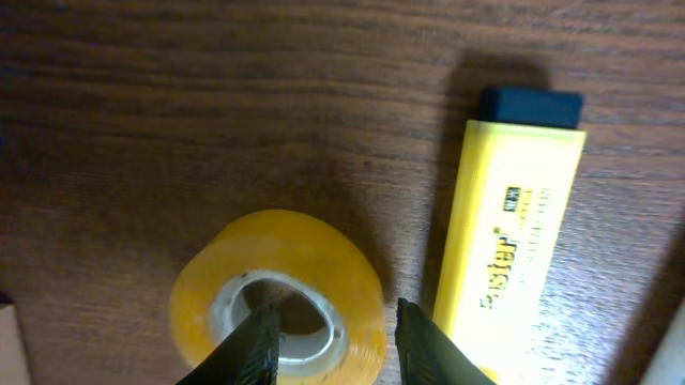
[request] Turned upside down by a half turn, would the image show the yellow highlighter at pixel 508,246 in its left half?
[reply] Yes
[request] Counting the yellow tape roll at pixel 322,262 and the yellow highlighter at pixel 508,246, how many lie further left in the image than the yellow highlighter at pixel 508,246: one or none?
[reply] One
